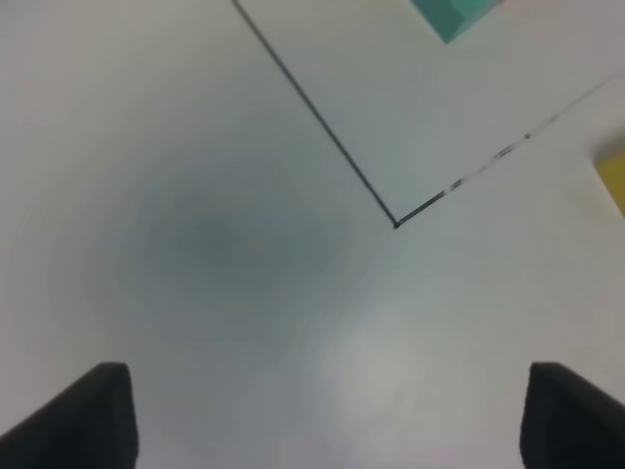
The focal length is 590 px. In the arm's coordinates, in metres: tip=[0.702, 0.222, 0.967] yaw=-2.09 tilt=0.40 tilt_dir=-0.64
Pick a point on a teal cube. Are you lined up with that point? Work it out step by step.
Teal cube: pixel (450, 17)
Going straight down, the gripper lands at: (304, 286)
Gap right in the image ≈ 0.081 m
Gap up in the image ≈ 0.148 m
Image right, in the arm's axes = (cos(yaw), sin(yaw)) = (cos(-2.09), sin(-2.09)) = (-0.496, -0.868)
Image up, in the arm's axes = (-sin(yaw), cos(yaw)) = (0.868, -0.496)
Move = gap right · image right + gap up · image up = 0.081 · (-0.496, -0.868) + 0.148 · (0.868, -0.496) = (0.088, -0.144) m
New position = tip + move = (0.702, 0.222) + (0.088, -0.144) = (0.790, 0.078) m
Length of the move = √(0.088² + (-0.144)²) = 0.169 m
Lined up (within 0.02 m)? 0.169 ≥ 0.02, so no
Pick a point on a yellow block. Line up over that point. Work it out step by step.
Yellow block: pixel (610, 170)
Going straight down, the gripper lands at: (304, 286)
Gap right in the image ≈ 0.180 m
Gap up in the image ≈ 0.065 m
Image right, in the arm's axes = (cos(yaw), sin(yaw)) = (cos(-2.09), sin(-2.09)) = (-0.496, -0.868)
Image up, in the arm's axes = (-sin(yaw), cos(yaw)) = (0.868, -0.496)
Move = gap right · image right + gap up · image up = 0.180 · (-0.496, -0.868) + 0.065 · (0.868, -0.496) = (-0.033, -0.188) m
New position = tip + move = (0.702, 0.222) + (-0.033, -0.188) = (0.669, 0.034) m
Length of the move = √((-0.033)² + (-0.188)²) = 0.191 m
Lined up before the move (within 0.02 m)? 0.191 ≥ 0.02, so no
